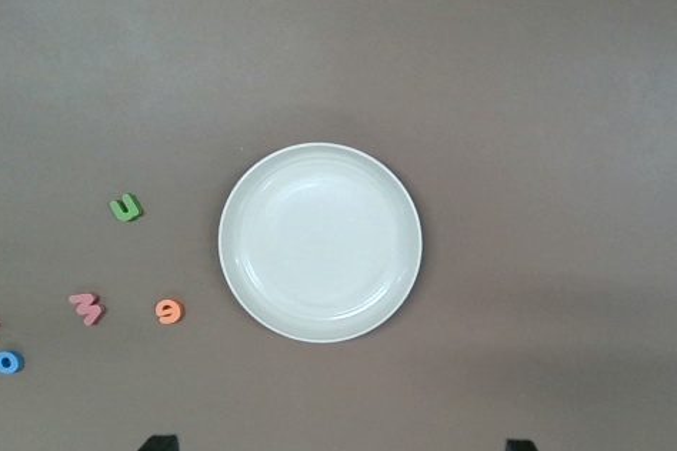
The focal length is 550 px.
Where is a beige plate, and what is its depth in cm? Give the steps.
Pixel: (320, 241)
Opposite edges: (217, 243), (422, 243)
Size in pixels = 422 - 217 = 205 px
Physical size ≈ 20.0 cm
Depth = focal length · physical size / size in pixels = 550 · 20.0 / 205 = 53.7 cm
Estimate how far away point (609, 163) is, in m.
0.55
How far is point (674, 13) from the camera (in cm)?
52.9
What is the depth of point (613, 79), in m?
0.54
